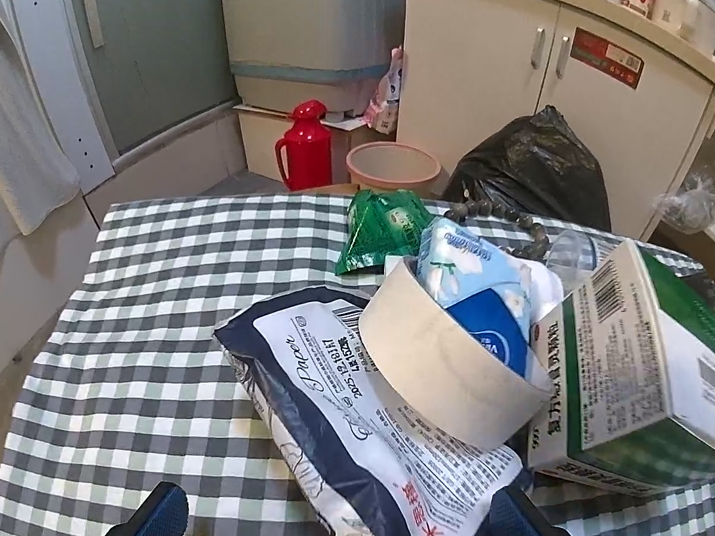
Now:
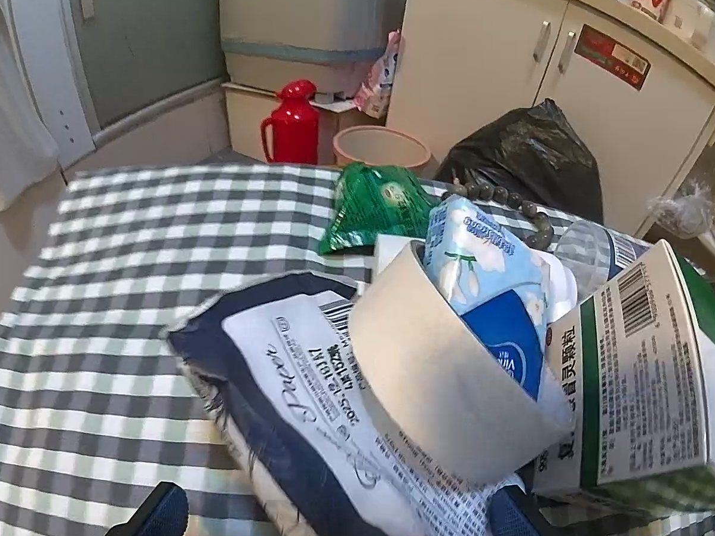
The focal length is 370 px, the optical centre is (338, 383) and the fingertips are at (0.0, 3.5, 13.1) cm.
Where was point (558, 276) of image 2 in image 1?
[541, 279]
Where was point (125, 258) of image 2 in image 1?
[164, 283]
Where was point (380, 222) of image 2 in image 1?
[388, 244]
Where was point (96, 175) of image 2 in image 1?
[130, 206]
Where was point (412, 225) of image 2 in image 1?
[416, 245]
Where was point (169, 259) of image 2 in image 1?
[205, 283]
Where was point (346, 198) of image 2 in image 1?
[357, 224]
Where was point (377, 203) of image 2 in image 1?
[385, 227]
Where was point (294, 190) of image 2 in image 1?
[311, 217]
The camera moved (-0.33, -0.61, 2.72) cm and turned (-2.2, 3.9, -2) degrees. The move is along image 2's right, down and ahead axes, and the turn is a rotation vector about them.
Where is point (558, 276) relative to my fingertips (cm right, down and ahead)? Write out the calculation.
Same point in image 1: (541, 279)
Lens distortion: too large to triangulate
Estimated depth ≈ 14.2 cm
Right of the camera ≈ 10.0 cm
Down from the camera ≈ -4.9 cm
Offset = (right, down, depth) − fingertips = (10.0, -4.9, 14.2) − (0.0, 3.5, 13.1) = (10.0, -8.4, 1.1) cm
Between the fingers? no
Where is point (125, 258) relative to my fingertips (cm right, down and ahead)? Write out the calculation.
Same point in image 1: (164, 283)
Lens distortion: too large to triangulate
Estimated depth ≈ 17.1 cm
Right of the camera ≈ -11.8 cm
Down from the camera ≈ -6.9 cm
Offset = (right, down, depth) − fingertips = (-11.8, -6.9, 17.1) − (0.0, 3.5, 13.1) = (-11.8, -10.4, 4.0) cm
Between the fingers? no
